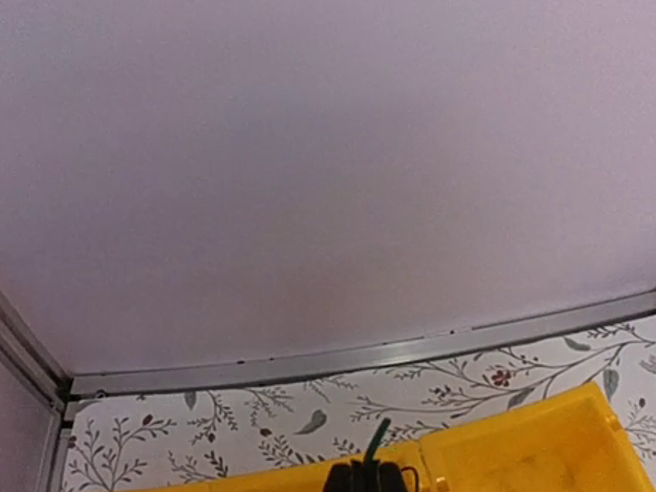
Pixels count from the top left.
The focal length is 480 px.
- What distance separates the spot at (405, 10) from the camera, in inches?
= 9.2
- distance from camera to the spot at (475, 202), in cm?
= 32.3
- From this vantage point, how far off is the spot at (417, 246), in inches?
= 13.7
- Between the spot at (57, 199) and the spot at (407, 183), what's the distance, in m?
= 0.237
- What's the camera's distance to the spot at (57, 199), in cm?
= 29.4
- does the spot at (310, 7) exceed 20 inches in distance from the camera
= no
